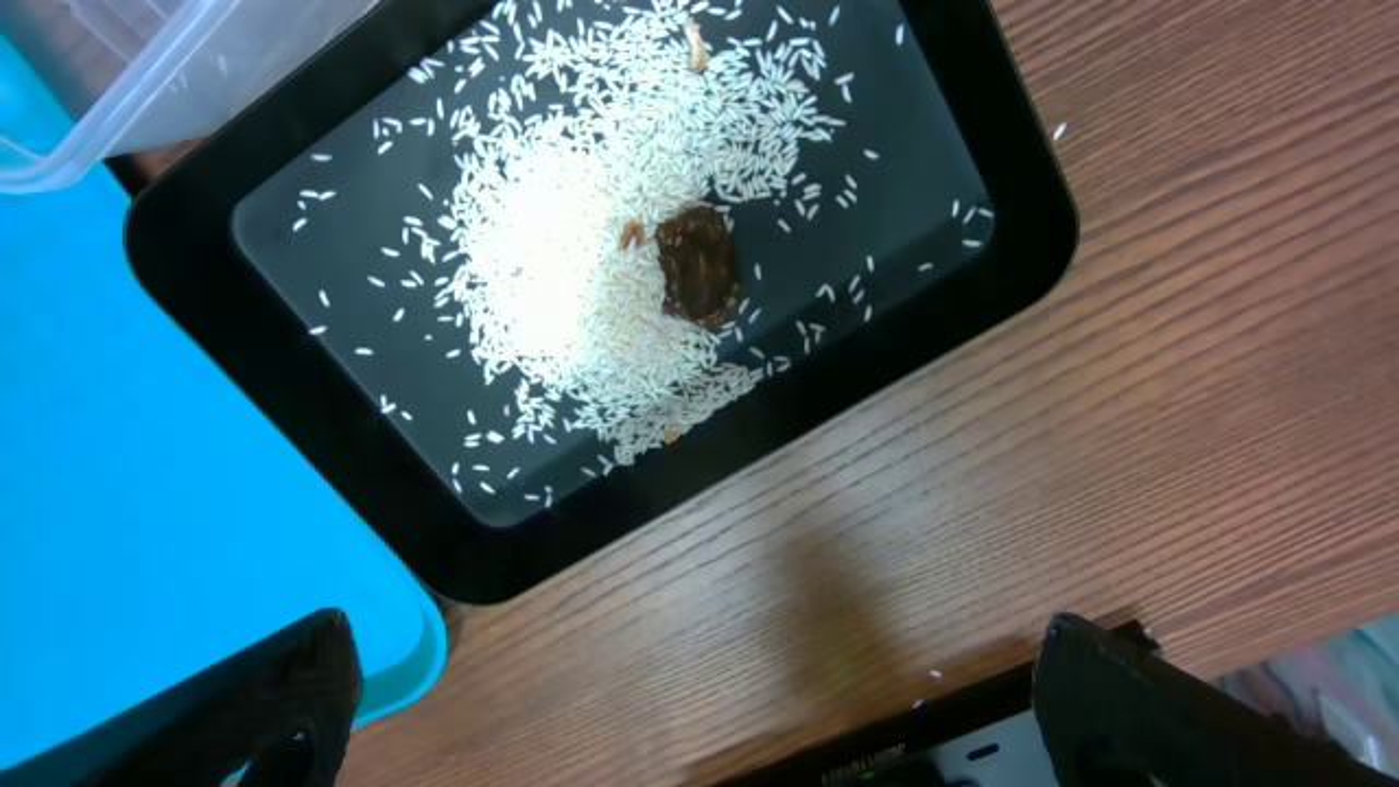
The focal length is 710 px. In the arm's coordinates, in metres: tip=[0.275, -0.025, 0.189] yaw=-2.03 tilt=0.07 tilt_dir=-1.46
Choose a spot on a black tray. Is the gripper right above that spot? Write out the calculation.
Black tray: pixel (477, 560)
Spot straight below the gripper: (668, 295)
Gap right in the picture ≈ -0.082 m
Gap up in the picture ≈ -0.112 m
Picture right, in the arm's axes = (cos(yaw), sin(yaw)) = (cos(-2.03), sin(-2.03)) = (-0.443, -0.896)
Picture up, in the arm's axes = (-sin(yaw), cos(yaw)) = (0.896, -0.443)
Move = gap right × picture right + gap up × picture up = -0.082 × (-0.443, -0.896) + (-0.112) × (0.896, -0.443) = (-0.064, 0.123) m
Target = tip + move = (0.275, -0.025) + (-0.064, 0.123) = (0.211, 0.098) m
Length of the move = √((-0.064)² + 0.123²) = 0.139 m
Lined up (within 0.02 m)? 0.139 ≥ 0.02, so no
